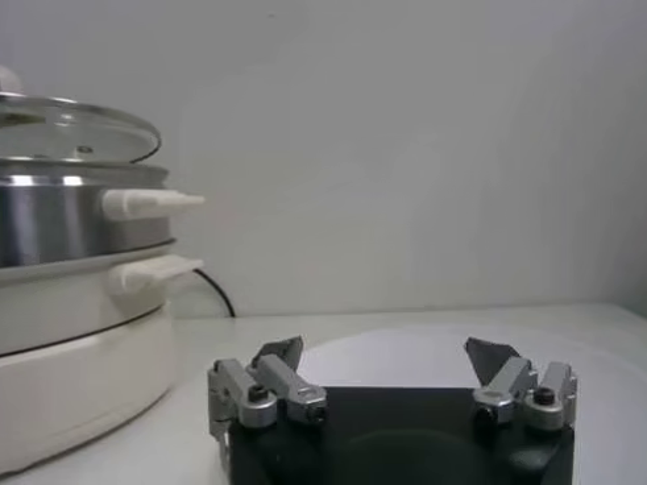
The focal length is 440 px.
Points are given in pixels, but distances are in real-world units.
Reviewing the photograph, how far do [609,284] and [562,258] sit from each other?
3.42 inches

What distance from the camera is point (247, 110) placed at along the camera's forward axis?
68.7 cm

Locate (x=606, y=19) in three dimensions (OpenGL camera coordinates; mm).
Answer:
(417, 329, -605)

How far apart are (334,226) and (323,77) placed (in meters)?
0.225

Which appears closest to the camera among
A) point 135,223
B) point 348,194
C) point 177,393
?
point 135,223

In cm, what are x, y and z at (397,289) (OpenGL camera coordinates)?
(11.7, -7.4, -67.9)

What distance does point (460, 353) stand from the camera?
0.456 meters

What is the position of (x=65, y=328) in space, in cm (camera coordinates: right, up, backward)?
(-18.7, -6.3, -33.6)

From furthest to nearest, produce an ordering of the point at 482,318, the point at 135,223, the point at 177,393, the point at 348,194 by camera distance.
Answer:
the point at 348,194 → the point at 482,318 → the point at 177,393 → the point at 135,223

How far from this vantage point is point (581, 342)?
0.499 m

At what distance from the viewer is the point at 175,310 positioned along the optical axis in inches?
28.77

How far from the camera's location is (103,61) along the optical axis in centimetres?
71.4

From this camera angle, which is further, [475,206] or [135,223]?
[475,206]

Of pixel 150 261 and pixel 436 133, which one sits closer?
pixel 150 261

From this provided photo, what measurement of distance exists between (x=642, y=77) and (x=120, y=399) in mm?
779

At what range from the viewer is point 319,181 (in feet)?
2.230

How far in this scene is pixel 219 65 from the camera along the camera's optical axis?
0.688 metres

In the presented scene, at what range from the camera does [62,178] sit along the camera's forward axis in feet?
1.076

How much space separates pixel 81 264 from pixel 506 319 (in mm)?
518

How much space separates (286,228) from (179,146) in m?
0.211

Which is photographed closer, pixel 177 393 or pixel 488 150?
pixel 177 393

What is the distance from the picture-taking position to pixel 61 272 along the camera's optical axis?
12.92 inches

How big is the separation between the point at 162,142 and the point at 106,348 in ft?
1.425
